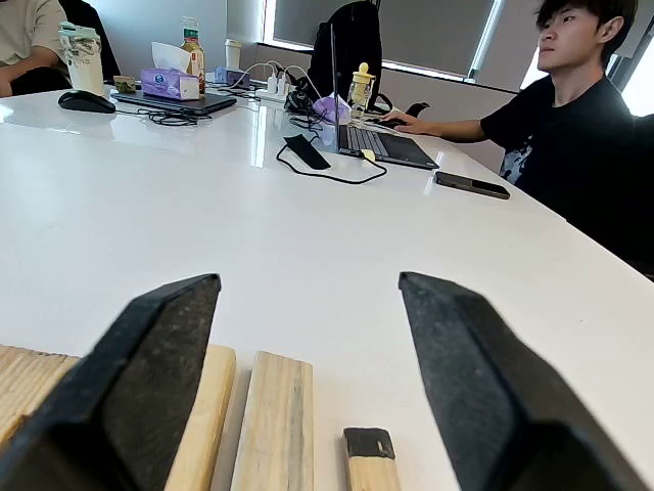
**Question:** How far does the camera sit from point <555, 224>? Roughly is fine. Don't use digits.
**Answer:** Fifty-four centimetres.

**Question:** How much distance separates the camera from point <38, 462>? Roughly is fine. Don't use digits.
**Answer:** Four centimetres.

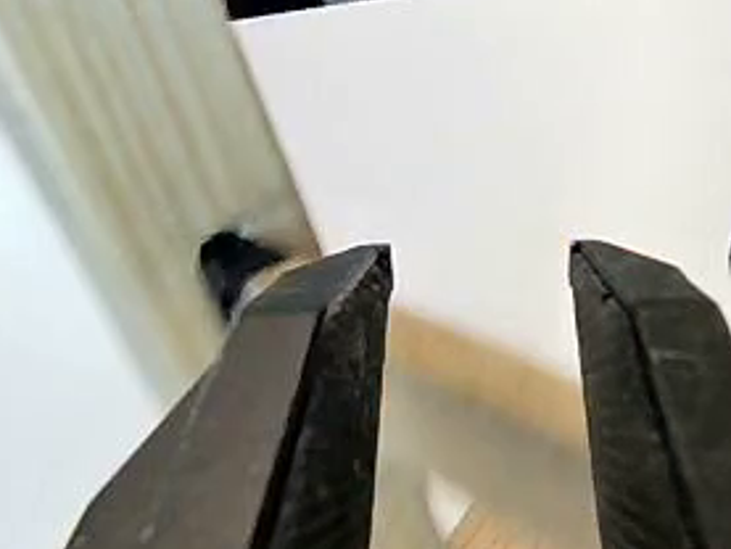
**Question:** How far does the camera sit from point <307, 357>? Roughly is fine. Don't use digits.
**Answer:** Seven centimetres.

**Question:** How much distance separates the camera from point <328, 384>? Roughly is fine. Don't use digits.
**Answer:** Seven centimetres.

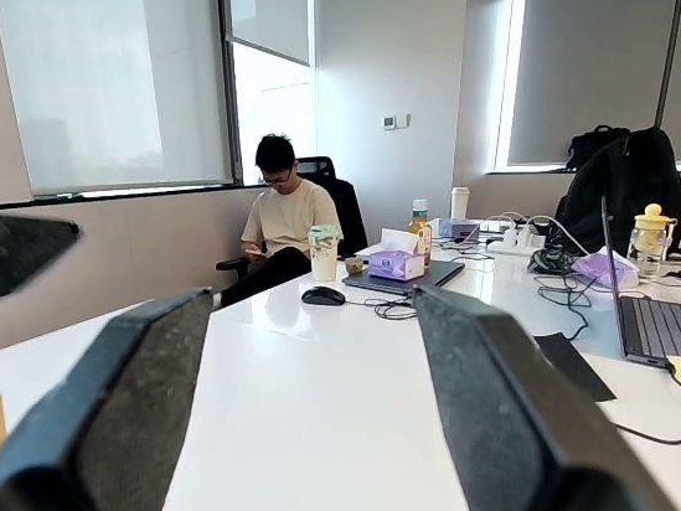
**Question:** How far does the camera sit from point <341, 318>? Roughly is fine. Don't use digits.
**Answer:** Seventy-seven centimetres.

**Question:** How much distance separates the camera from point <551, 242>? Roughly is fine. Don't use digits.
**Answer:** One hundred seven centimetres.

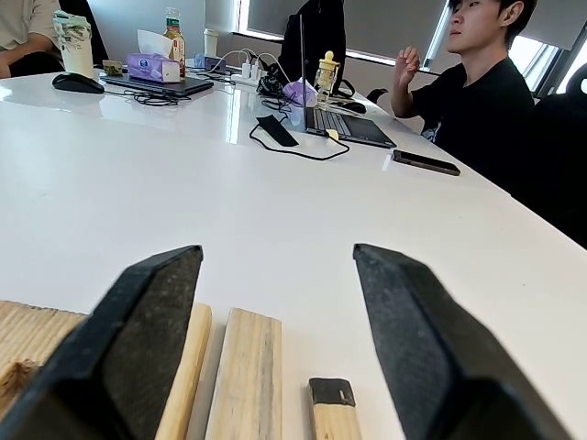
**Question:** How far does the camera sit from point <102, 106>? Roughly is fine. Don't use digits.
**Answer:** Fifty-six centimetres.

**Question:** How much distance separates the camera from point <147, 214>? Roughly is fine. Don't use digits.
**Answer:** Twenty-eight centimetres.

